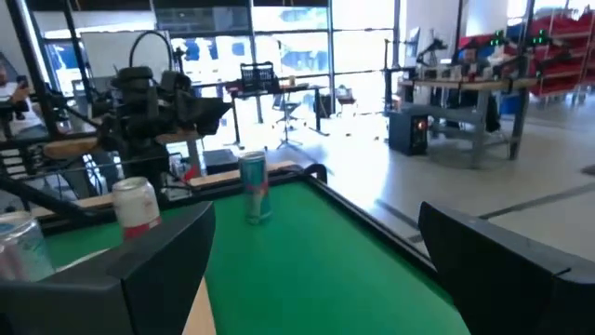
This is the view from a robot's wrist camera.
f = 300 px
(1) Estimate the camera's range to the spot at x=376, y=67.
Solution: 15.8 feet.
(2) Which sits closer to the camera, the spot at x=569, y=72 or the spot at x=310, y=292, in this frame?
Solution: The spot at x=310, y=292.
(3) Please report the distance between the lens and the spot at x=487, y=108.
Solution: 9.7 feet.
